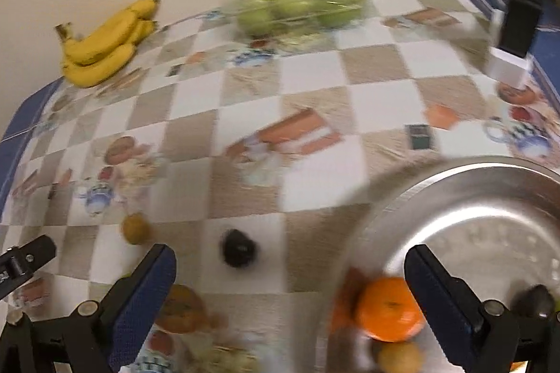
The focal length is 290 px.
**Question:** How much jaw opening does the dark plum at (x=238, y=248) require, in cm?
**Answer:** It measures about 3 centimeters.

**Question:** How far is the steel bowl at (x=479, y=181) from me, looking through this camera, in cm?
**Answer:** I'd say 17 centimeters.

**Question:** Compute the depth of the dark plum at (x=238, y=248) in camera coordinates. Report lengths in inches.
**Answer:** The depth is 8 inches.

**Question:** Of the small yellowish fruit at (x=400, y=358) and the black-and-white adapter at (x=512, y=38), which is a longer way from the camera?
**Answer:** The black-and-white adapter is more distant.

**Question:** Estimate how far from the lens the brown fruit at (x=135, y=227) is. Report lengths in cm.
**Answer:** Somewhere near 23 centimeters.

